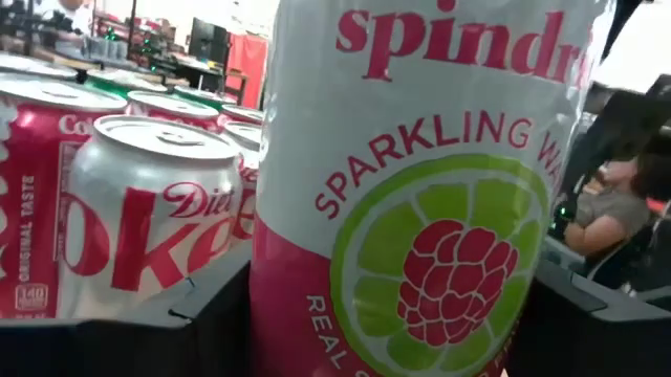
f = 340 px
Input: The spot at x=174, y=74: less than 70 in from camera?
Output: No.
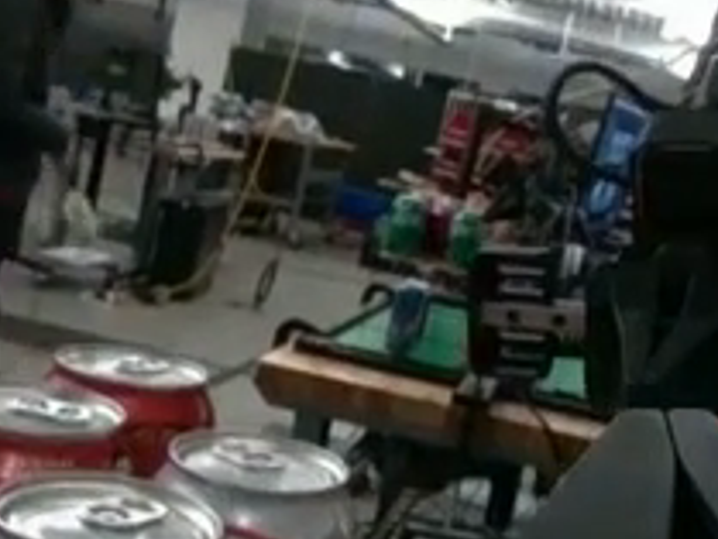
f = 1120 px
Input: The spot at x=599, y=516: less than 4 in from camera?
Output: Yes.
